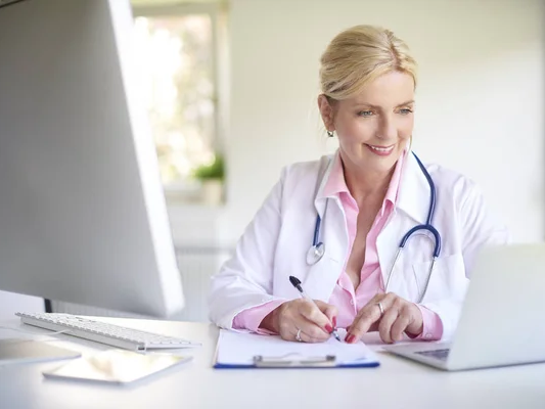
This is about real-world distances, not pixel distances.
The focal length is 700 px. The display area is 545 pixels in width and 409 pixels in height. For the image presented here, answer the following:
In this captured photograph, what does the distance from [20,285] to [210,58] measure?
3.52 m

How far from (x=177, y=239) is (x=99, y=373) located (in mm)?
3235

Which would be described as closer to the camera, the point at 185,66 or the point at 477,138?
the point at 477,138

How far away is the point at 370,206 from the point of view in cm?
175

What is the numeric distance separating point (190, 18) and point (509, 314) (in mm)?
3874

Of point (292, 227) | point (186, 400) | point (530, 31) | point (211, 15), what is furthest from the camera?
point (211, 15)

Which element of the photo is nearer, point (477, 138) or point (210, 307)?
point (210, 307)

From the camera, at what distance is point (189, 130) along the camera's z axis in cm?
459

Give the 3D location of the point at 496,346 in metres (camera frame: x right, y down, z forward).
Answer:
(0.33, 0.21, 1.03)

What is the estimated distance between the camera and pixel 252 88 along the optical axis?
408cm

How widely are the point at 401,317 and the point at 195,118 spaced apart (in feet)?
11.4

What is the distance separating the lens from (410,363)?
1099 mm

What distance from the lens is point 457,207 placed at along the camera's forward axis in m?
1.63

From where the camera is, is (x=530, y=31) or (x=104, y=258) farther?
(x=530, y=31)

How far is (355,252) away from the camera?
66.5 inches

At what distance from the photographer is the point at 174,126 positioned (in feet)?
15.1

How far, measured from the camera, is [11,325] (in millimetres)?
1446

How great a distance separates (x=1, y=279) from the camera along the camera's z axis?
47.4 inches

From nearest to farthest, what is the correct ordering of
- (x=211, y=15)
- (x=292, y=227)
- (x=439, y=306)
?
(x=439, y=306) → (x=292, y=227) → (x=211, y=15)

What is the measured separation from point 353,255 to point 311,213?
0.48ft

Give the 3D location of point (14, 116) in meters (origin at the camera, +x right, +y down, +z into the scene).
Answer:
(-0.39, -0.13, 1.07)

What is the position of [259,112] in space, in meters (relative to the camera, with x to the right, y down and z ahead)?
(-0.08, -0.53, 4.08)

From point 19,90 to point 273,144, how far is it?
3.06 m
